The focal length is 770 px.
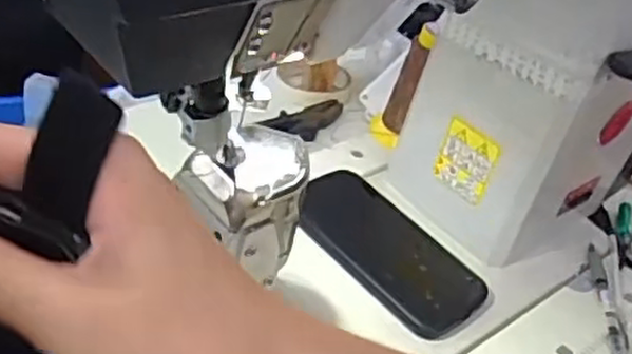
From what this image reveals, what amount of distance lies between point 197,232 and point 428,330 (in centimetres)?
36.1

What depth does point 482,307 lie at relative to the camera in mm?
599

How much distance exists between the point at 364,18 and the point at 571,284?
0.386 m

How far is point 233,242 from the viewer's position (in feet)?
1.278

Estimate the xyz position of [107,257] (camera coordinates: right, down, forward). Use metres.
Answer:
(-0.061, 0.024, 0.224)

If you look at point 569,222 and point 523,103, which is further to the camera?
point 569,222

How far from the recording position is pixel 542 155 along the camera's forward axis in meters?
0.573

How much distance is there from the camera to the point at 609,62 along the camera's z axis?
52.5 centimetres

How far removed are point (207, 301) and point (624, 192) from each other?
25.09 inches

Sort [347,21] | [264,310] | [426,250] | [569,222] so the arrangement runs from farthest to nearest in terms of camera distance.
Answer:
1. [569,222]
2. [426,250]
3. [347,21]
4. [264,310]

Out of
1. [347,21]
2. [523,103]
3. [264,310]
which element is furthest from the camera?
[523,103]

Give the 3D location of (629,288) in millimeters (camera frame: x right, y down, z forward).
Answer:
(258, 91, 651)

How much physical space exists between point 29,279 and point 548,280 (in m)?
0.507

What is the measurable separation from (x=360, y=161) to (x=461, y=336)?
0.654 ft

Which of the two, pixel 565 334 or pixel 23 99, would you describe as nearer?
pixel 565 334

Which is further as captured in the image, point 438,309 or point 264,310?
point 438,309

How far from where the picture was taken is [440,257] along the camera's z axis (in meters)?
0.621

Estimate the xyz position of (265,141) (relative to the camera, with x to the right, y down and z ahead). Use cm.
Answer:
(-2.7, -1.9, 41.2)

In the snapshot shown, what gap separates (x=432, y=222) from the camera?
0.654 metres

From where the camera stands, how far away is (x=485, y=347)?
57.0 cm

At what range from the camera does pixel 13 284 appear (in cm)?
21.8

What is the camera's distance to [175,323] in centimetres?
22.8

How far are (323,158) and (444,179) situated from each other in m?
0.114
